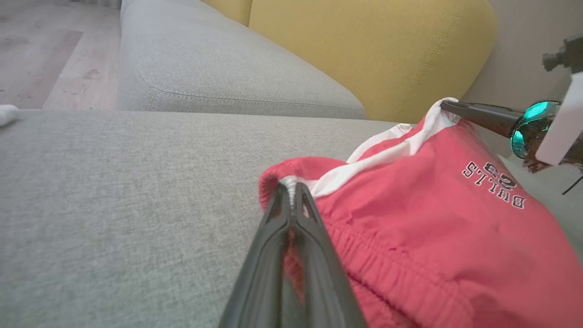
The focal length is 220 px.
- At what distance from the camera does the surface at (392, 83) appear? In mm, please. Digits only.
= 602
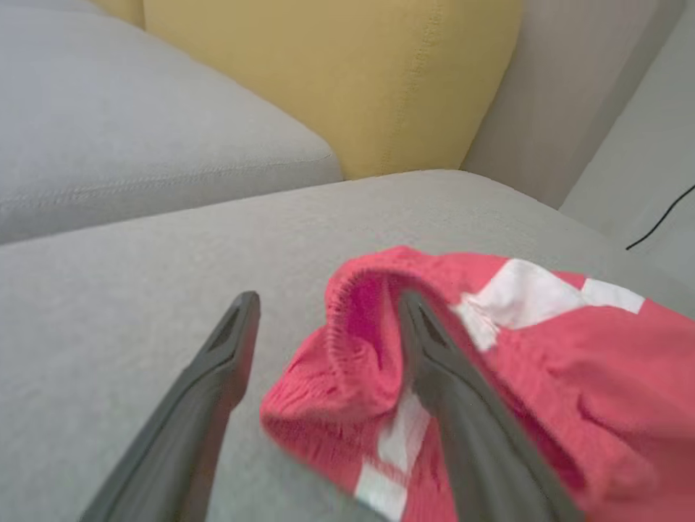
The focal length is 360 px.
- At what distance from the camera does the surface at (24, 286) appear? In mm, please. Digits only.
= 194
